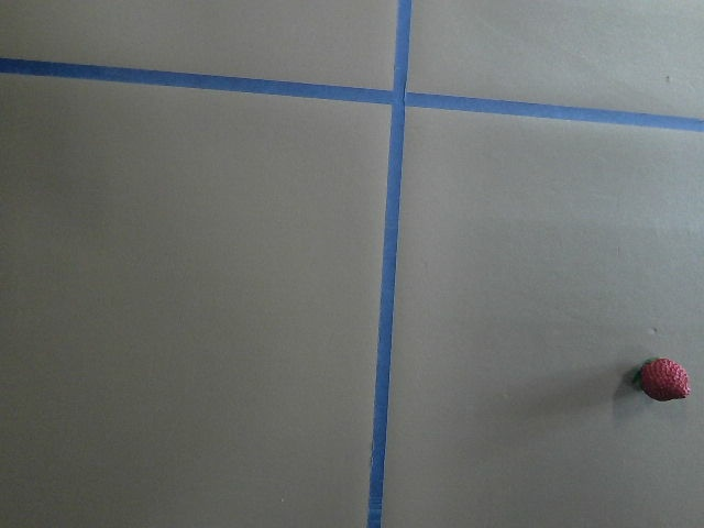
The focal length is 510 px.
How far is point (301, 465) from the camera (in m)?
0.37
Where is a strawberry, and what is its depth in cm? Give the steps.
Location: (663, 378)
Edge pixels: (658, 359), (665, 400)
Apparent size = √((665 - 658)² + (400 - 359)²) = 42 px
Real size ≈ 2.9 cm
Depth = focal length · real size / apparent size = 510 · 2.9 / 42 = 35.2 cm
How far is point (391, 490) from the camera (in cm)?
37.2
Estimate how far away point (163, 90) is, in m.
0.35
